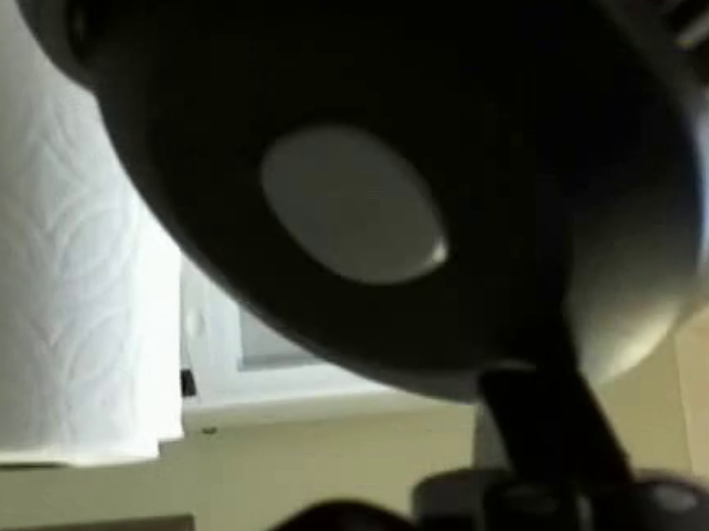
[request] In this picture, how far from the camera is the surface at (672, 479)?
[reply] 13.1 cm
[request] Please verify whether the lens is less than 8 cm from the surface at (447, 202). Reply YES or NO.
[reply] NO
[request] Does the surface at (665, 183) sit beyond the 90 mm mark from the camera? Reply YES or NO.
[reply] YES
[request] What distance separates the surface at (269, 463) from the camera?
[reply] 234.5 cm
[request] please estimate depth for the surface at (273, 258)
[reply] 16.8 cm
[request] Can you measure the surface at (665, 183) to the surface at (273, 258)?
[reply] 5.4 cm
